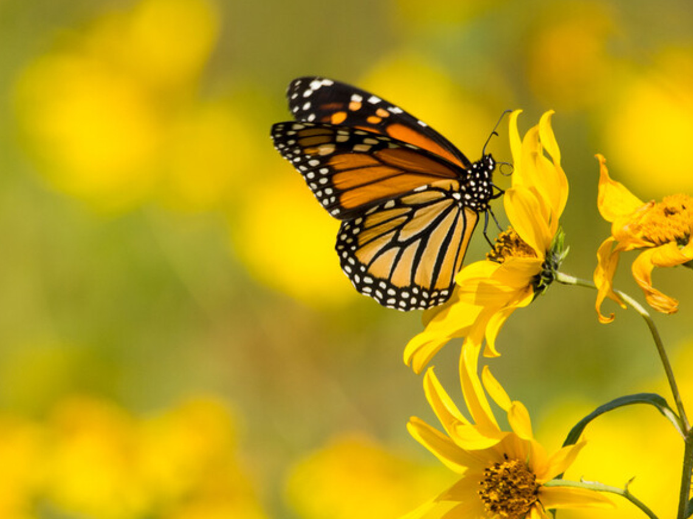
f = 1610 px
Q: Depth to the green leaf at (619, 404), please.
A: ~0.353 m.
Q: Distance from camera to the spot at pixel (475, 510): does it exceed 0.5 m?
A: No.
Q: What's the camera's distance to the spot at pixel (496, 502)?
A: ~0.380 m.
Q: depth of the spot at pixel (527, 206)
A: ~0.379 m.
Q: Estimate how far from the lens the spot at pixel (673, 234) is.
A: ~0.364 m.
